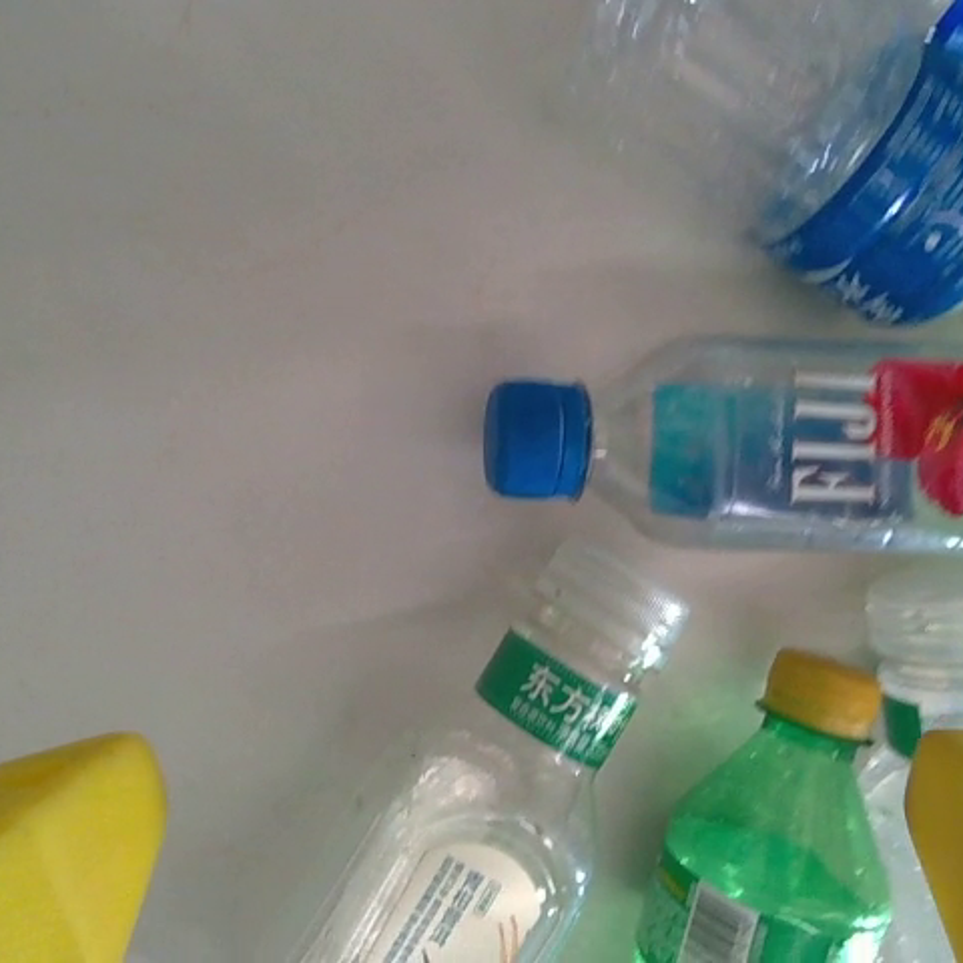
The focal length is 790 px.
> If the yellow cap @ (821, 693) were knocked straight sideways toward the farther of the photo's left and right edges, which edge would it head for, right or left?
left
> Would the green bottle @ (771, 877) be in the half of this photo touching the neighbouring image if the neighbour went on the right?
yes
